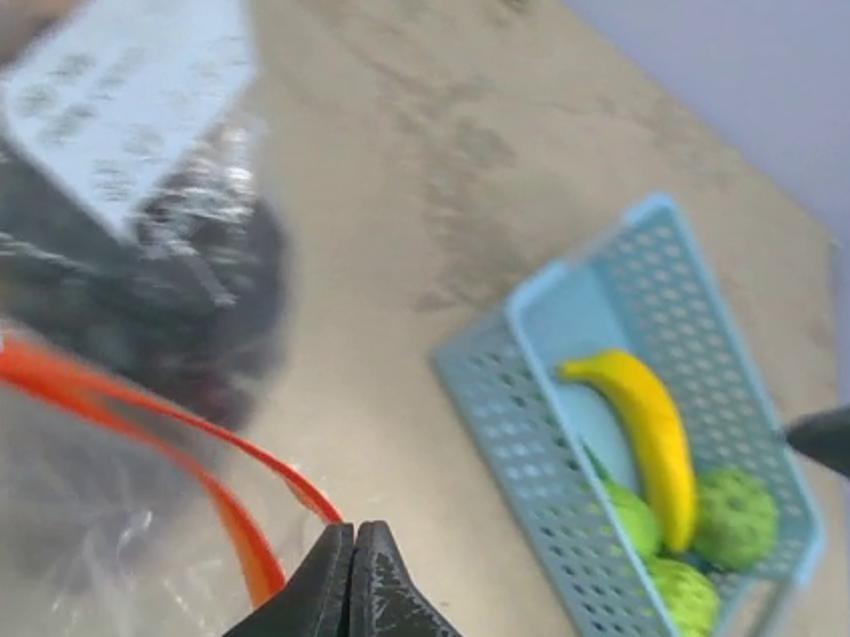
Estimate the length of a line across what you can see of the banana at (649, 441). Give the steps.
True size ≈ 13.3 cm
Opposite edges: (597, 357), (694, 512)
Size in pixels = √((694 − 597)² + (512 − 357)²) = 183 px
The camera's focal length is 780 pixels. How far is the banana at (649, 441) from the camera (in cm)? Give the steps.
Distance from the camera = focal length × true size / size in pixels = 780 × 13.3 / 183 = 56.7 cm
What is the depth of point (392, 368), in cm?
47.1
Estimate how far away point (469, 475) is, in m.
0.494
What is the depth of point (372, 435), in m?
0.454
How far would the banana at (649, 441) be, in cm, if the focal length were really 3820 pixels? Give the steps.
Distance from the camera = focal length × true size / size in pixels = 3820 × 13.3 / 183 = 277.6 cm
